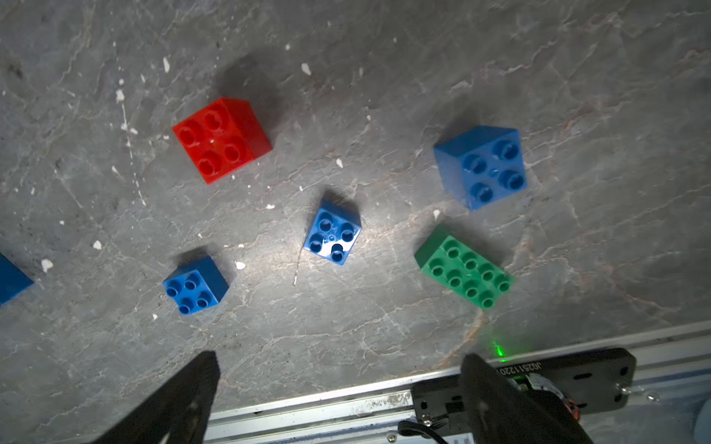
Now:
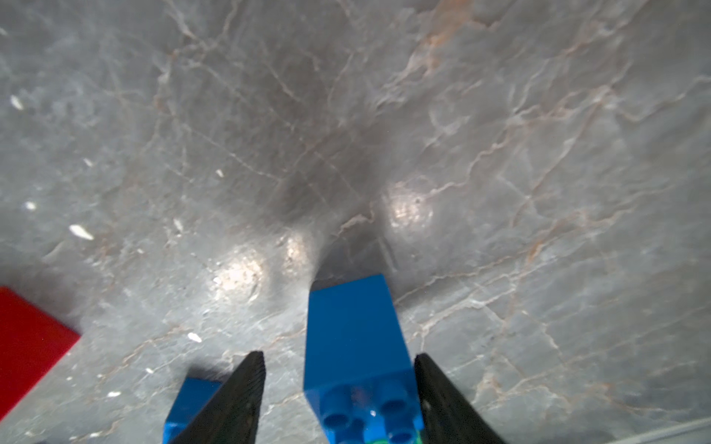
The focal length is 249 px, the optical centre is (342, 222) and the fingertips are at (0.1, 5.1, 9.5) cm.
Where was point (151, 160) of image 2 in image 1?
[362, 26]
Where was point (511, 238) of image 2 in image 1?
[553, 112]
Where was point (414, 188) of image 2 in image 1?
[500, 66]
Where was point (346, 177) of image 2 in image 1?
[463, 52]
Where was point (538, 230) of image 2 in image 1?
[570, 109]
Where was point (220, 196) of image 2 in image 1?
[391, 55]
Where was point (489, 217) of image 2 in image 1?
[541, 94]
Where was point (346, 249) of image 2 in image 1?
[451, 105]
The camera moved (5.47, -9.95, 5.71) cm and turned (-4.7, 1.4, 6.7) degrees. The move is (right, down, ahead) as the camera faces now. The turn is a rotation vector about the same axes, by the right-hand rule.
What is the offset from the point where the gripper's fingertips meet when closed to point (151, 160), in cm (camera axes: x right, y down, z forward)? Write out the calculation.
Match in image 1: (362, 26)
Lens distortion: small
Without the rotation = (362, 26) rotated by (4.7, -1.4, -6.7) degrees = (331, -10)
Disparity in x = 331 − 151 = 180 px
Pixels from centre = 331 − 342 = -11 px
Depth = (focal length × move right − pixels from centre × move ahead) / disparity = (249 × 5.47 − (-11) × 5.71) / 180 = (1362.03 − (-62.81)) / 180 = 1424.84 / 180 = 7.9 cm
Right of the camera ≈ -6.1 cm
Down from the camera ≈ -1.8 cm
From the fingertips = (right, down, depth) − fingertips = (-6.1, -1.8, 7.9) − (0.1, 5.1, 9.5) = (-6.2, -6.9, -1.6) cm
Between the fingers? no
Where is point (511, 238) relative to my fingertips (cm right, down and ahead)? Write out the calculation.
Match in image 1: (553, 112)
Lens distortion: small
Without the rotation = (553, 112) rotated by (4.7, -1.4, -6.7) degrees = (536, 65)
Disparity in y = 65 − 238 = -173 px
Pixels from centre = 65 − 222 = -157 px
Depth = (focal length × move down − pixels from centre × move ahead) / disparity = (249 × (-9.95) − (-157) × 5.71) / (-173) = (-2477.55 − (-896.47)) / (-173) = -1581.08 / (-173) = 9.1 cm
Right of the camera = (x − centre x) × depth / focal length = (511 − 342) × 9.1 / 249 = 6.2 cm
Down from the camera = (y − centre y) × depth / focal length = (238 − 222) × 9.1 / 249 = 0.6 cm
From the fingertips = (right, down, depth) − fingertips = (6.2, 0.6, 9.1) − (0.1, 5.1, 9.5) = (6.1, -4.5, -0.4) cm
Between the fingers? no
